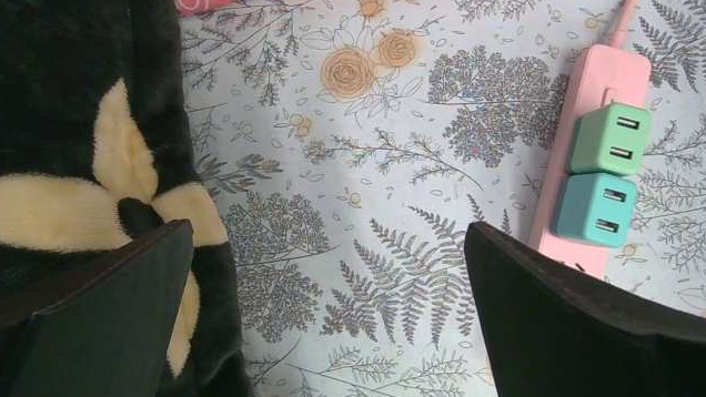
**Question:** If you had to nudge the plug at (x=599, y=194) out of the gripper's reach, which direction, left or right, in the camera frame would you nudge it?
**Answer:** right

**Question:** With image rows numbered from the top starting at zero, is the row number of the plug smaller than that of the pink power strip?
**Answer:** no

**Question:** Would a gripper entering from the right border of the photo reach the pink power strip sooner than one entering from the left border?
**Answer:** yes

